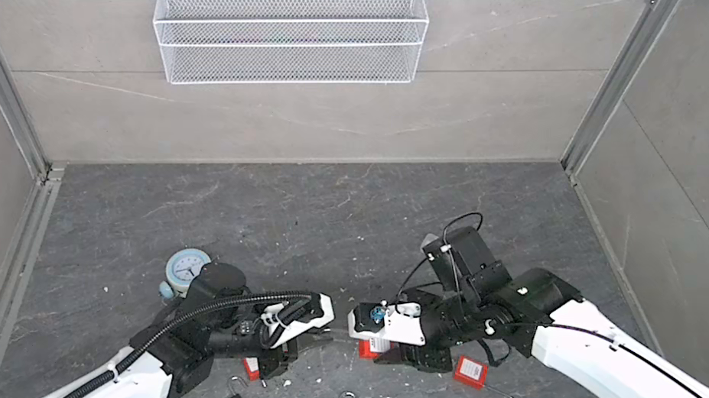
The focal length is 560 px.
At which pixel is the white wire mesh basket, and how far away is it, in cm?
(353, 30), 91.8 cm
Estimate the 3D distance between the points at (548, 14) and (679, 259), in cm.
49.1
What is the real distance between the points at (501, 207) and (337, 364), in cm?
50.4
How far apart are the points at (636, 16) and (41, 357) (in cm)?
120.8
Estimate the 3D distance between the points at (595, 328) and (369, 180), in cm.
71.9
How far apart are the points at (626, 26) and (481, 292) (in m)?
0.716
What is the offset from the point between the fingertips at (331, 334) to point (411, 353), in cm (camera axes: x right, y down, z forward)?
9.4, 0.9, -7.1
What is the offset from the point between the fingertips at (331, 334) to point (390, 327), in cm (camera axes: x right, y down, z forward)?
6.0, -3.2, -11.0
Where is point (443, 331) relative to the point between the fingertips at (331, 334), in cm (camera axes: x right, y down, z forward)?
12.5, -2.6, -10.4
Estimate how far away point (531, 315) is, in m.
0.545
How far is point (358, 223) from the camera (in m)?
1.134
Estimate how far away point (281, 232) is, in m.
1.115
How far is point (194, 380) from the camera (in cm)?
63.1
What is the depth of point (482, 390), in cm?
90.5
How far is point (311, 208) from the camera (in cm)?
115.5
